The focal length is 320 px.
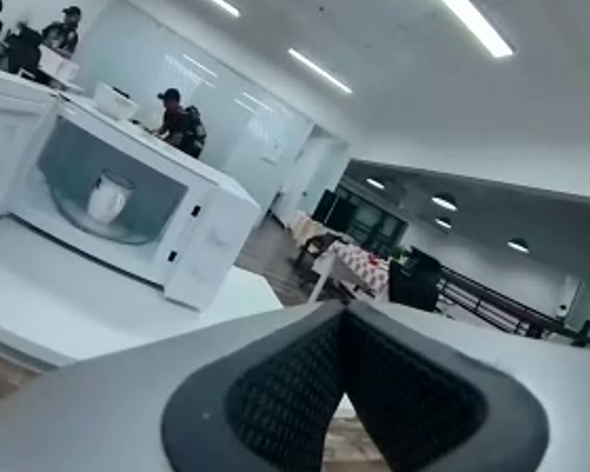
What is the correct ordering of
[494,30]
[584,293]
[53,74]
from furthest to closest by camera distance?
[584,293]
[53,74]
[494,30]

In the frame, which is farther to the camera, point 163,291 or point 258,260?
point 258,260

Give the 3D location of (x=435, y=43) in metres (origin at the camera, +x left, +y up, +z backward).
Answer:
(-1.914, 2.602, -3.537)

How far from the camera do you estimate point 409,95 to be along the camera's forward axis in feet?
15.931

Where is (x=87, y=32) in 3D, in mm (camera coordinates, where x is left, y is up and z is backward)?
(3764, 3225, -4368)

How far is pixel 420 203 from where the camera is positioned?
644.1 cm

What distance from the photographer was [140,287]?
641 millimetres

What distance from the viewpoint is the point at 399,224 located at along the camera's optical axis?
22.892 ft

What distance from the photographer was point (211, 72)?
515.1 centimetres

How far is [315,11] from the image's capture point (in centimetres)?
441.2

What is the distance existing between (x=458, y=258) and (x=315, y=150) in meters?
4.383

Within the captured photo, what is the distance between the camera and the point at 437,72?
13.920ft

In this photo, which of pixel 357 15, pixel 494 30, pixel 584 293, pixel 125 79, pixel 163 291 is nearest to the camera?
pixel 163 291

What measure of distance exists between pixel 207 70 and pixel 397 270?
190.93 inches

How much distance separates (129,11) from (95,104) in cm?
586.6

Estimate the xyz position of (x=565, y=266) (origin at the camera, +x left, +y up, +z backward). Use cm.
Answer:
(-631.5, -111.1, -616.5)

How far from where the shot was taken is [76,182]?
2.259 ft

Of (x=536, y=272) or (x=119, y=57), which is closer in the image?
(x=119, y=57)

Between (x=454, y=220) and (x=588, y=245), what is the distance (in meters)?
3.064

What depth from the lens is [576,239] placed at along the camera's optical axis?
210.51 inches

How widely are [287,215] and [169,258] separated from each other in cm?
563.9

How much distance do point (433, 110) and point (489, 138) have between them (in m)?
1.290

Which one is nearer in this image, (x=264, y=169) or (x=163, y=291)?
(x=163, y=291)
